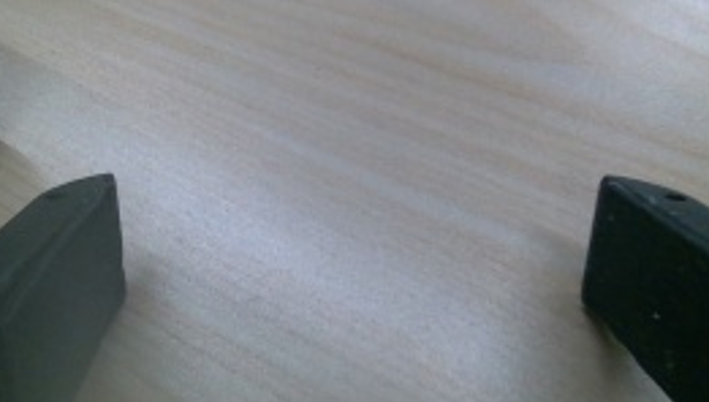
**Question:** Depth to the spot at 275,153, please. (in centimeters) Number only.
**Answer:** 11.4

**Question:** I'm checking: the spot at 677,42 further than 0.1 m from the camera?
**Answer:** yes

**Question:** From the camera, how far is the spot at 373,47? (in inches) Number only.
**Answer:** 5.0

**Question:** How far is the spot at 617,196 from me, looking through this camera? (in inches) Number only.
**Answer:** 3.3

